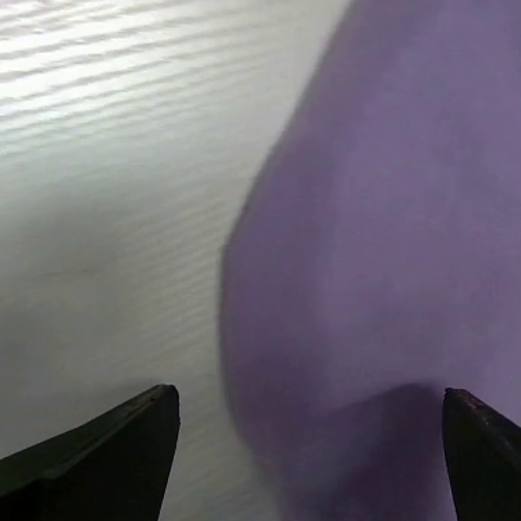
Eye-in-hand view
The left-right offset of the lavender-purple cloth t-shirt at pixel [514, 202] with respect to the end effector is 6.1 cm to the right.
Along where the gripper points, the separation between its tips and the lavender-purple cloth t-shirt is 5.3 cm.
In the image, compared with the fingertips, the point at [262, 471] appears lower.
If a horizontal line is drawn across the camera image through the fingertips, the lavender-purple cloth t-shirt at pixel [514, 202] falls above it.
